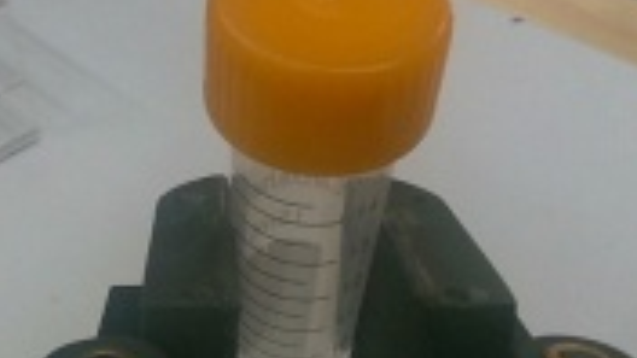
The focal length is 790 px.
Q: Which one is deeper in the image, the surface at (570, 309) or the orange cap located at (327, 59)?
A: surface at (570, 309)
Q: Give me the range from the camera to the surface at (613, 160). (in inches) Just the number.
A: 13.9
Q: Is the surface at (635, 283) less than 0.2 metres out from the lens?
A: No
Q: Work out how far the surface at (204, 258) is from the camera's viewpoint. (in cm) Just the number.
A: 8.3
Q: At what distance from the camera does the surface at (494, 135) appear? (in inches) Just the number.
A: 14.3
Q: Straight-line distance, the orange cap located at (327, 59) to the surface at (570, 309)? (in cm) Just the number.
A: 25.3
